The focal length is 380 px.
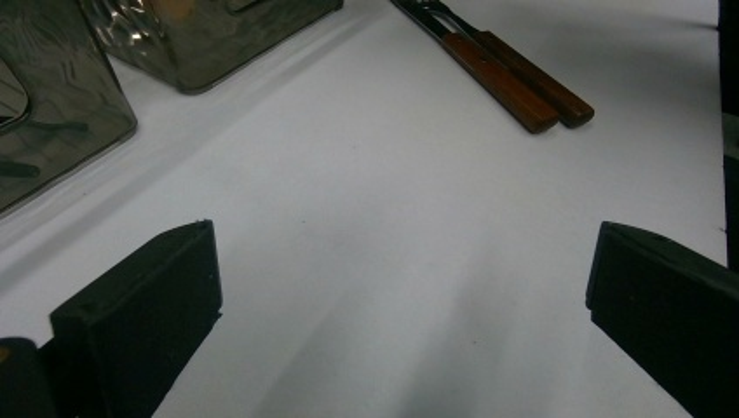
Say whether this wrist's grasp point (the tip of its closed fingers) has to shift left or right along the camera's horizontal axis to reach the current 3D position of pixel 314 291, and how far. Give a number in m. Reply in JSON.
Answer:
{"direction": "left", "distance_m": 0.030}

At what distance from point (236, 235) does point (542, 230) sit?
0.132 meters

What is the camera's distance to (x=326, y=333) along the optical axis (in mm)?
132

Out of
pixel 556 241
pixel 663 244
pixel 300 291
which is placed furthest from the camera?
pixel 556 241

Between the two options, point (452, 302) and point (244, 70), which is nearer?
point (452, 302)

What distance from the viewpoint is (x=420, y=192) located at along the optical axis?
0.176m

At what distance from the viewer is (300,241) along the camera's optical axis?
0.505ft

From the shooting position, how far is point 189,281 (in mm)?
76

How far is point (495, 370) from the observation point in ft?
0.423

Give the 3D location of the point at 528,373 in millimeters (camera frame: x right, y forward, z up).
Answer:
(55, 129, -56)

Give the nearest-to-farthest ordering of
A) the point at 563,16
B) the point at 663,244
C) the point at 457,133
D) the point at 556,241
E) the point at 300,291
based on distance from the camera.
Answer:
the point at 663,244, the point at 300,291, the point at 556,241, the point at 457,133, the point at 563,16

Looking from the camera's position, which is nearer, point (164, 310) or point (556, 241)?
point (164, 310)

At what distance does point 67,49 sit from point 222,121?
0.067 meters

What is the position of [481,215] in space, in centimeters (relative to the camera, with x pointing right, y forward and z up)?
(5.1, 17.1, -0.3)

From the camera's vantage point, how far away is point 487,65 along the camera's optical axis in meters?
0.234

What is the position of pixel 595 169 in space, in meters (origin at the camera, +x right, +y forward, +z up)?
(0.118, 0.197, 0.021)

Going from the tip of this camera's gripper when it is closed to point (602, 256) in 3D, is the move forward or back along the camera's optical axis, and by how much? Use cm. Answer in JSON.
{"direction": "back", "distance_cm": 4.0}

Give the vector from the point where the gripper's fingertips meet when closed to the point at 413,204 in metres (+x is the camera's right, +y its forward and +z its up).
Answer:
(0.010, 0.058, 0.010)

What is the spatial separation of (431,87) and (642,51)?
0.599ft

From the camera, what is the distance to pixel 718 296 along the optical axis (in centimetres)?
5.8

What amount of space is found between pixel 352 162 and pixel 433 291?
0.245 ft

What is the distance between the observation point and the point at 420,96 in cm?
22.4

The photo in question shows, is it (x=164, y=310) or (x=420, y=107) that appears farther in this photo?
(x=420, y=107)

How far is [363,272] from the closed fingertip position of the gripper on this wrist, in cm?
4.0

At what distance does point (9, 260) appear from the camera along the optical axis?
0.138 m

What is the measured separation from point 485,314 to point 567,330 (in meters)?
0.031

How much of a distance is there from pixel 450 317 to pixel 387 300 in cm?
2.4
